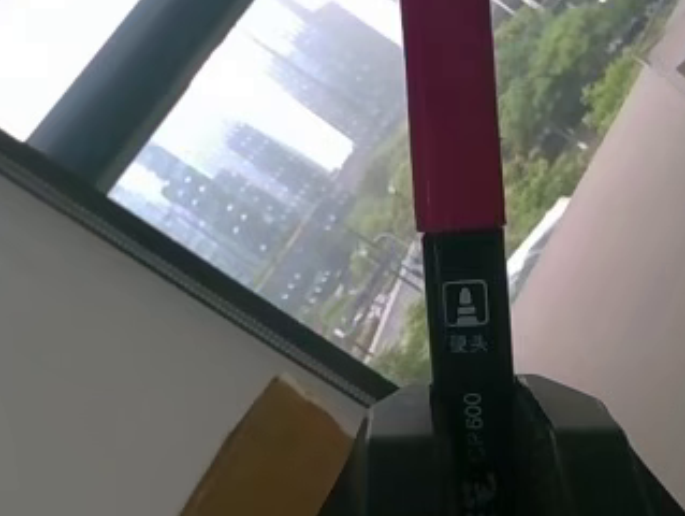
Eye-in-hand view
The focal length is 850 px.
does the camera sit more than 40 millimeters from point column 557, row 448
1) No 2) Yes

2) Yes

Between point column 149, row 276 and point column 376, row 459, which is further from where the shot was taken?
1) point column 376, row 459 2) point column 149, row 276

2) point column 149, row 276

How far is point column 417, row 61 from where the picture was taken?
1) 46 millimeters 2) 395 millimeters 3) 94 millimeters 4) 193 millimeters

3) 94 millimeters

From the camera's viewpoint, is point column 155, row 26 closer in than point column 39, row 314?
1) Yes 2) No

2) No

